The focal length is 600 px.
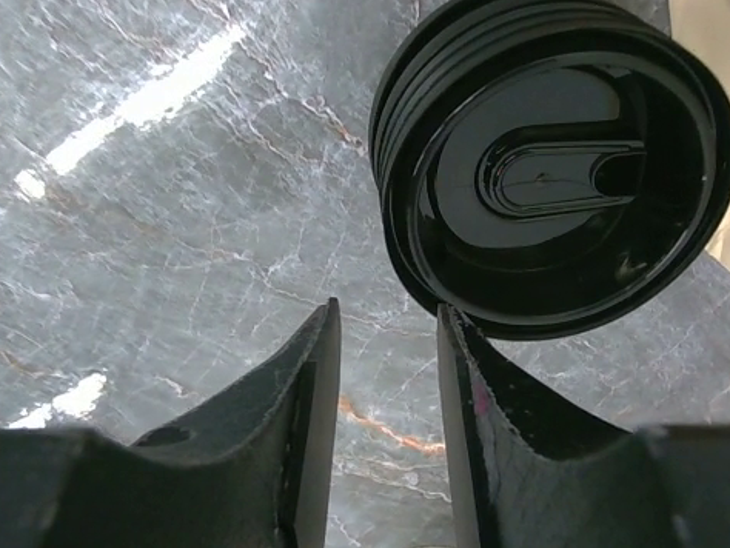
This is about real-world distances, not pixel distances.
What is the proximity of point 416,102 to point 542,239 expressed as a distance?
0.214ft

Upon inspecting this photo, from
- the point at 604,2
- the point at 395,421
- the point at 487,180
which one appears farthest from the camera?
the point at 395,421

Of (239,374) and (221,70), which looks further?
(239,374)

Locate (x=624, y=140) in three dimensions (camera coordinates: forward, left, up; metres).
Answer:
(0.156, -0.069, 0.036)

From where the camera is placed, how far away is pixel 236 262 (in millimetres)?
222

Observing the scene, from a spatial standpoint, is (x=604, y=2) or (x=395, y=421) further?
(x=395, y=421)

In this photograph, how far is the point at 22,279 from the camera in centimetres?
21.9

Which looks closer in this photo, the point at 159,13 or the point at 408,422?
the point at 159,13

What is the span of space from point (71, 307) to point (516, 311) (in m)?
0.161

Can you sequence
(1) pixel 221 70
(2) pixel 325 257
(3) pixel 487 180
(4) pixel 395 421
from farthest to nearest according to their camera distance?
(4) pixel 395 421
(2) pixel 325 257
(1) pixel 221 70
(3) pixel 487 180

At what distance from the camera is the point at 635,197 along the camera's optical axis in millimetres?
167

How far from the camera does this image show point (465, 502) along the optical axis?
94 millimetres

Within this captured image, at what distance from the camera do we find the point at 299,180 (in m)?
0.205

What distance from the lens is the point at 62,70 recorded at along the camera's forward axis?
7.06 inches

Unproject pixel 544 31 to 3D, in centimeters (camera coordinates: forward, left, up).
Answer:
(12.5, -3.9, 5.2)

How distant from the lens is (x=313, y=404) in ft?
0.320

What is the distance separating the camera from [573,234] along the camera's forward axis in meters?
0.177

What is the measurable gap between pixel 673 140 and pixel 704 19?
55 millimetres

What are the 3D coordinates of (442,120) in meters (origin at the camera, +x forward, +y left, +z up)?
(0.133, -0.018, 0.035)

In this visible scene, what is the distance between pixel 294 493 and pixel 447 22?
12.5 cm

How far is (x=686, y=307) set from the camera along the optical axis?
25.2 cm

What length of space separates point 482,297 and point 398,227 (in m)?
0.037
